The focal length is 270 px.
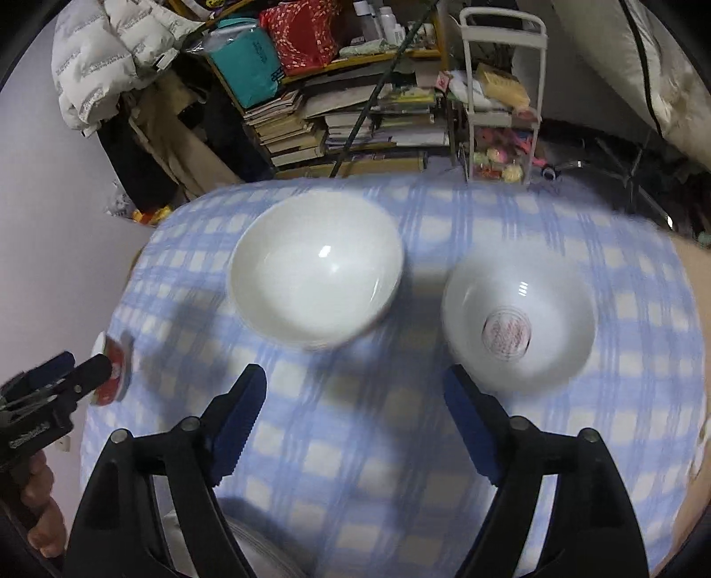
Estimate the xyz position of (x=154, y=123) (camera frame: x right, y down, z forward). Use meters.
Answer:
(-0.677, -0.581, 0.600)

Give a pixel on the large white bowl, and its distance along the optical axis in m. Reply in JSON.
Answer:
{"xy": [316, 276], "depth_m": 0.257}

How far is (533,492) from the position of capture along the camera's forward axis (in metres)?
0.042

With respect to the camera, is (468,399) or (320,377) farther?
(320,377)

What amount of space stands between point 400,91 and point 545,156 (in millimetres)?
570

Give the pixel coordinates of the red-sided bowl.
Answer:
(117,371)

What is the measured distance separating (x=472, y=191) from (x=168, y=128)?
98.2 cm

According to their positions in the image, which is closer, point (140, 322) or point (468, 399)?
point (468, 399)

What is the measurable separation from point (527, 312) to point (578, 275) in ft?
0.180

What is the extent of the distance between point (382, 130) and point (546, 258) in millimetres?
827

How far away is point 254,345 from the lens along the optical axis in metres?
0.236

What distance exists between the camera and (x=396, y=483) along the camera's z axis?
163mm

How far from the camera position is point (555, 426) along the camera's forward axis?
14.5 centimetres

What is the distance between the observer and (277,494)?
7.00 inches

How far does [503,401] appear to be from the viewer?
0.552 feet

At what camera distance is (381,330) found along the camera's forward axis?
0.713ft

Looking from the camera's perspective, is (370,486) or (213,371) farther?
(213,371)

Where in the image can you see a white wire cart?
(502,102)

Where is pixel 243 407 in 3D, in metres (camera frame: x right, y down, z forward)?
(-0.039, 0.039, 0.085)

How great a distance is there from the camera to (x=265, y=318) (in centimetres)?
20.3
